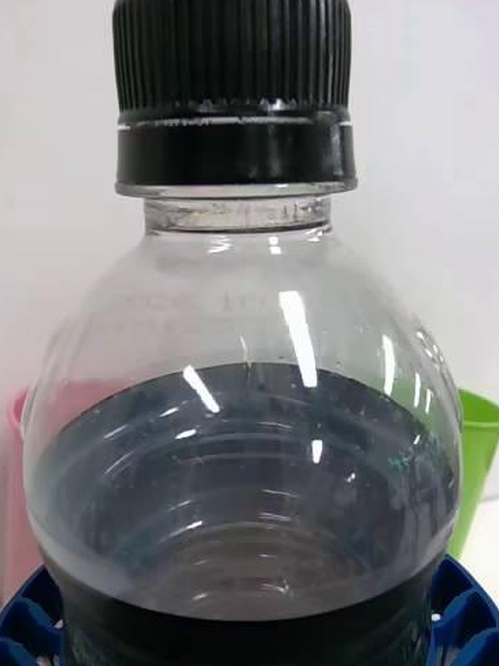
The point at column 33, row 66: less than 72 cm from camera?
Yep
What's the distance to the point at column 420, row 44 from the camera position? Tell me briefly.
Close to 54.4 cm.
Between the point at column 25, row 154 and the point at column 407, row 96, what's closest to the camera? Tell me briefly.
The nearer one is the point at column 25, row 154.
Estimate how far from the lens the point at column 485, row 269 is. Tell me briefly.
The camera is 69.8 cm from the point at column 485, row 269.
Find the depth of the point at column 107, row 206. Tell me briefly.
The point at column 107, row 206 sits about 44.5 cm away.
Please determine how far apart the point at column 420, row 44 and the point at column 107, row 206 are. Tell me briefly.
Just about 35.3 cm.
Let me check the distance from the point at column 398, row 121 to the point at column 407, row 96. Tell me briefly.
About 2.5 cm.
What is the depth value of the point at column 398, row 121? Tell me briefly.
Roughly 56.0 cm.
